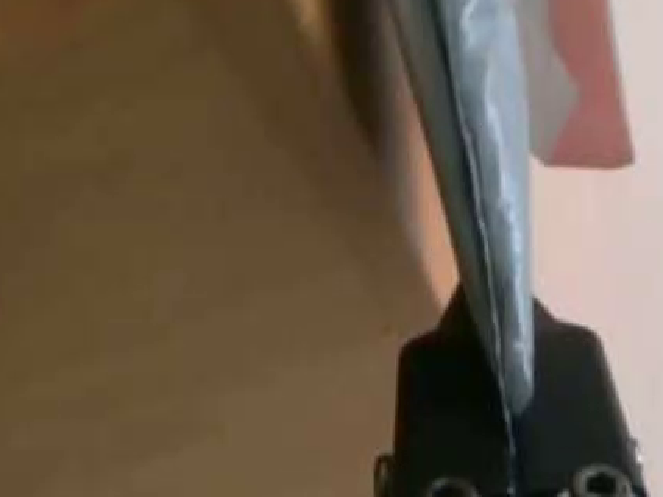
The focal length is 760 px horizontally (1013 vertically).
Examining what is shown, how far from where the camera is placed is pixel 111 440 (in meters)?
0.22

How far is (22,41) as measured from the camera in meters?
0.12

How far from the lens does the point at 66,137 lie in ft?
0.42

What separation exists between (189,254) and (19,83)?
4.5cm

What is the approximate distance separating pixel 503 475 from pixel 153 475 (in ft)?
0.56

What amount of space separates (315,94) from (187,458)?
0.460 feet

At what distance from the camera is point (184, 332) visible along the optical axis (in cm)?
18.1

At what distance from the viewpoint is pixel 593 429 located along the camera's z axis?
104mm

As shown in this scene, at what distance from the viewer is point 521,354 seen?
109 mm

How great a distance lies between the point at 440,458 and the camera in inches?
4.08

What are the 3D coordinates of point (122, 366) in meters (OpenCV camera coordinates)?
(-0.049, 0.021, 0.191)

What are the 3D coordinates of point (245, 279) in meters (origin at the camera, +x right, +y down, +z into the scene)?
(-0.017, 0.005, 0.165)

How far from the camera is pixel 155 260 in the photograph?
0.16 meters

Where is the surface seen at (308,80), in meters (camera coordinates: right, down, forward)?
(-0.003, -0.020, 0.120)

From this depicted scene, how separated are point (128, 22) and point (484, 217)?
0.179 feet

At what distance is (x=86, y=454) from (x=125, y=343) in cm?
5.9

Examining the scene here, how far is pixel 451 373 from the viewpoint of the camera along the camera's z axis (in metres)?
0.12
